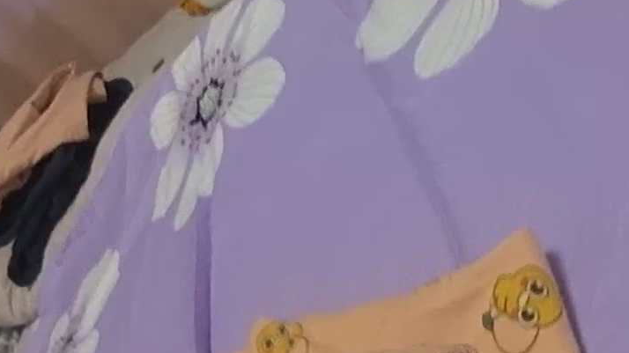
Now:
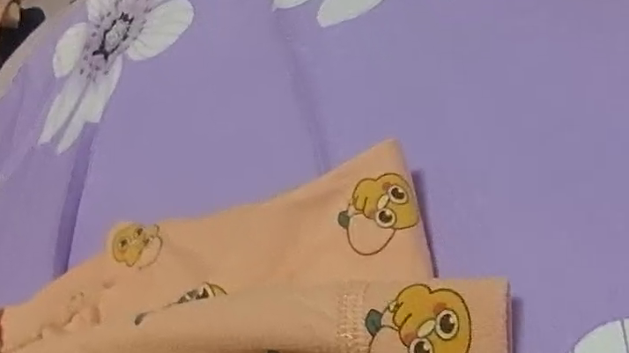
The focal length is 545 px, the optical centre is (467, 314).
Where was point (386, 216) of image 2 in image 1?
[529, 315]
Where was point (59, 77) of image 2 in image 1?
[160, 148]
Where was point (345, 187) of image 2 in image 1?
[485, 286]
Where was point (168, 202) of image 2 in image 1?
[302, 287]
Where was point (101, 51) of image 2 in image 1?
[198, 119]
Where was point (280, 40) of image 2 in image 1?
[381, 97]
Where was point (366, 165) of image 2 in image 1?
[503, 260]
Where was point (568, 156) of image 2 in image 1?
out of view
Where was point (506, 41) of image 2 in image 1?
[618, 83]
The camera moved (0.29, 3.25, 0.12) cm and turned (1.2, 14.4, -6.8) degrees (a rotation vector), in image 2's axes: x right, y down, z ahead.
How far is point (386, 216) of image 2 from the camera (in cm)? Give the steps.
In image 1: (529, 315)
Lens distortion: small
With the camera's turn undone = (529, 315) rotated by (-1.2, -14.4, 6.8) degrees = (390, 326)
Shift in y = 326 - 216 = 110 px
Pixels from centre = 326 - 314 = 12 px
Depth = (focal length * move down - pixels from centre * move ahead) / shift = (545 * 3.25 - 12 * 0.12) / 110 = (1771.25 - 1.44) / 110 = 1769.81 / 110 = 16.1 cm
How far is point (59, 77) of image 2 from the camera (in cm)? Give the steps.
In image 1: (160, 148)
Lens distortion: too large to triangulate
Estimated depth ~ 41.3 cm
